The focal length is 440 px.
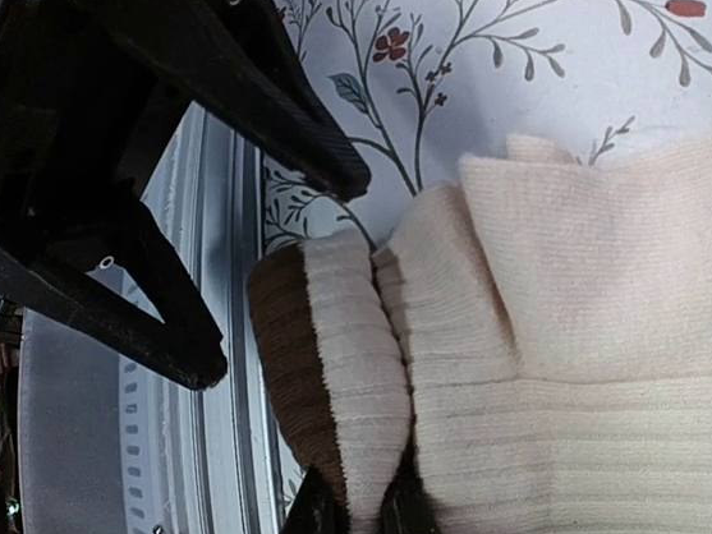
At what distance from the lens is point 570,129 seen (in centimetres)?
9.3

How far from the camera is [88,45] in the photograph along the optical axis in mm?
82

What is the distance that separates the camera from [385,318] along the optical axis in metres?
0.097

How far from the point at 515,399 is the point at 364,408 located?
0.031 m

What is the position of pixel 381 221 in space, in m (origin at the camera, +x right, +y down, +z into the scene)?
(0.007, -0.013, 0.124)

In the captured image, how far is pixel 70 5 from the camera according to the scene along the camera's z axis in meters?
0.069

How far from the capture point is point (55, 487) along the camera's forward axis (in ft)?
0.923

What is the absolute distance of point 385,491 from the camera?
7.8 centimetres

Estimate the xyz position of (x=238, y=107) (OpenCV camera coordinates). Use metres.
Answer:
(-0.022, -0.029, 0.074)

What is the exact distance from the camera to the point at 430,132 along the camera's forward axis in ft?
0.391

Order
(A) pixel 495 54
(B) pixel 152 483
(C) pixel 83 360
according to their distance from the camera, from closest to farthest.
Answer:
(A) pixel 495 54 → (B) pixel 152 483 → (C) pixel 83 360

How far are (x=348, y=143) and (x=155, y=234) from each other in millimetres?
79

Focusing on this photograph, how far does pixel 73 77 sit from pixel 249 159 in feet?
0.307

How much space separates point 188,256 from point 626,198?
175mm

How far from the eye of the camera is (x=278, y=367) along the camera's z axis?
9.3 centimetres

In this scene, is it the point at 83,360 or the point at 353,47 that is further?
the point at 83,360

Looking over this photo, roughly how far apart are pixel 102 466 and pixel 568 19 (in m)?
0.308

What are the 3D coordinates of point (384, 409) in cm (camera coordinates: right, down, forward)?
(0.6, 2.9, 8.5)

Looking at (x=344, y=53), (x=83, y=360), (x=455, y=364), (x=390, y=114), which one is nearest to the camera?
(x=455, y=364)

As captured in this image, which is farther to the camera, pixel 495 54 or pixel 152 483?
pixel 152 483

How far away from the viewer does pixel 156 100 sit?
0.115m

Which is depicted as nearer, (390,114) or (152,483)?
(390,114)
